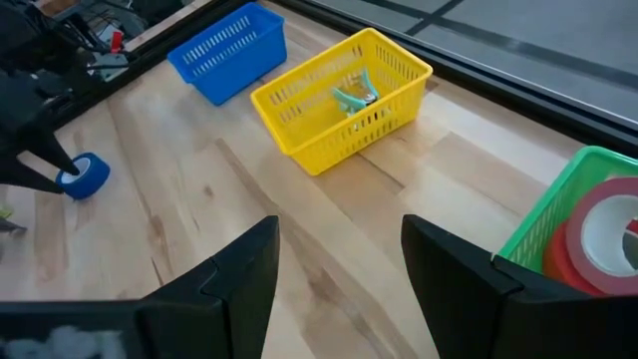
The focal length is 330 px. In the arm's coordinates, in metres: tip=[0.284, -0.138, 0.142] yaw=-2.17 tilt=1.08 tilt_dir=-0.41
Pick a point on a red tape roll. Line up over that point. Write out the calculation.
Red tape roll: at (598, 234)
Spot straight below the gripper: (406, 339)
Gap right in the image ~ 0.121 m
Gap up in the image ~ 0.038 m
Image right, in the arm's axes = (cos(yaw), sin(yaw)) = (cos(-2.17), sin(-2.17)) = (-0.564, -0.826)
Image up, in the arm's axes = (-sin(yaw), cos(yaw)) = (0.826, -0.564)
Move = gap right * image right + gap up * image up = 0.121 * (-0.564, -0.826) + 0.038 * (0.826, -0.564) = (-0.037, -0.121) m
Target = tip + move = (0.284, -0.138) + (-0.037, -0.121) = (0.247, -0.259) m
Distance to move = sqrt((-0.037)**2 + (-0.121)**2) = 0.127 m
Lined up to begin with (within 0.02 m)? 0.127 >= 0.02, so no
